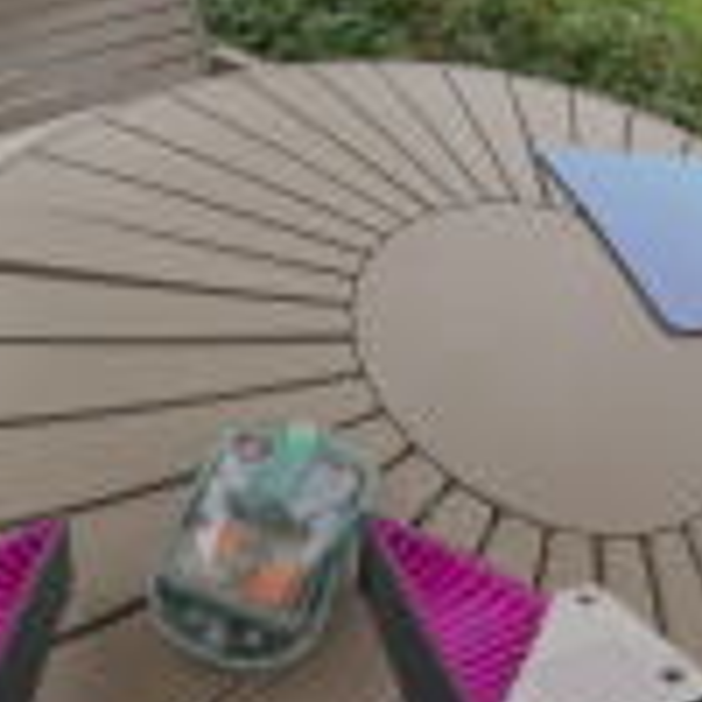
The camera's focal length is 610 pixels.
What's the camera depth reading for the point at column 87, row 586? I need it in centimetres. Tell me briefly.

19.0 cm.

What's the camera depth reading for the point at column 515, row 593? I need it in centimetres. Tell me briefly.

12.1 cm.

What's the camera depth reading for the point at column 312, row 136? I need it in centimetres. Tell me briefly.

44.7 cm.

